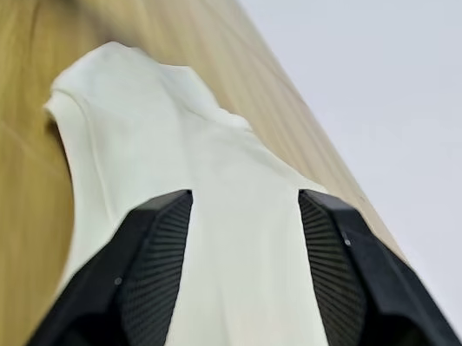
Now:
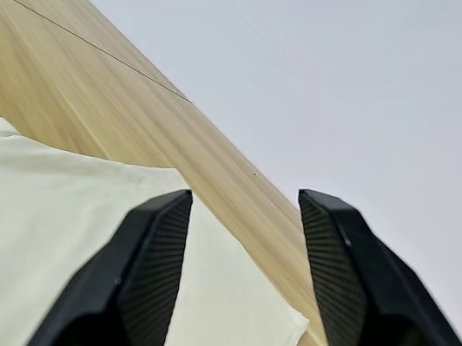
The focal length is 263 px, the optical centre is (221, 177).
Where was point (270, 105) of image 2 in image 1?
[429, 140]
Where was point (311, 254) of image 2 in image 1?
on the gripper
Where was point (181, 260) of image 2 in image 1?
on the gripper
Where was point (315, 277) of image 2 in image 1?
on the gripper
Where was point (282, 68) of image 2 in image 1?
[458, 102]
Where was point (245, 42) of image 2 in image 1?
[414, 64]
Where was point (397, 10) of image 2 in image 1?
out of view
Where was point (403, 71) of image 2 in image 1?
out of view
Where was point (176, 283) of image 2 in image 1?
on the gripper
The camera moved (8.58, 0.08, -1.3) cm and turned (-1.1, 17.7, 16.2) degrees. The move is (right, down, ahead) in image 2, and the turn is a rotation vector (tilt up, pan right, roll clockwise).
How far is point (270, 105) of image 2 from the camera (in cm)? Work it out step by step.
Match in image 1: (429, 140)
Lens distortion: small
With the camera's turn undone = (429, 140) rotated by (1.1, -17.7, -16.2) degrees = (306, 103)
Parallax in x = 306 - 270 = 36 px
Pixels from centre = 306 - 221 = 85 px
Depth = (focal length * move right - pixels from centre * move ahead) / parallax = (263 * 8.58 - 85 * (-1.3)) / 36 = (2256.54 - (-110.5)) / 36 = 2367.04 / 36 = 65.8 cm
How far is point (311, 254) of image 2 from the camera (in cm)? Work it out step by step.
Match in image 1: it moves with the camera, so can't triangulate
Depth by eye ≈ 8.6 cm
